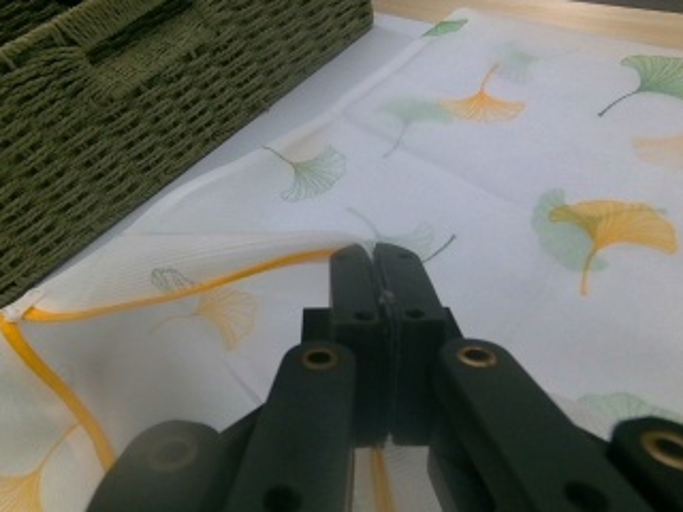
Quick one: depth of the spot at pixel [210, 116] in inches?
About 13.2 in
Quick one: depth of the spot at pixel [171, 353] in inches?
About 9.4 in
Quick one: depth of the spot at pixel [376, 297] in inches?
About 3.5 in
